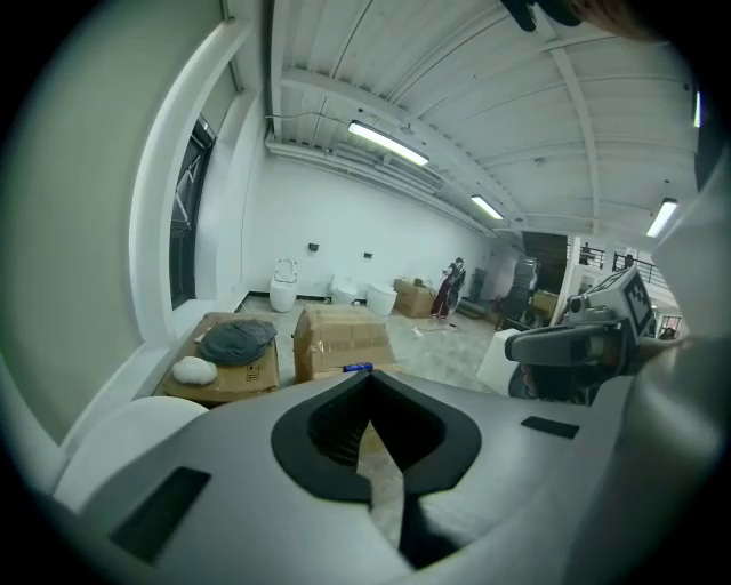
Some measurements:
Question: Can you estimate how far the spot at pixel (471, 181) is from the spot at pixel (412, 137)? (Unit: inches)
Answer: 63.8 in

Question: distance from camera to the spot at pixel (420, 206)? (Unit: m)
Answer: 4.027 m

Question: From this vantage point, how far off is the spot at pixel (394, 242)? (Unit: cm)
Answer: 395.3 cm

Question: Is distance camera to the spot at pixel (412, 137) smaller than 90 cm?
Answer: Nope

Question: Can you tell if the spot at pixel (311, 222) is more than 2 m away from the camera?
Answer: Yep

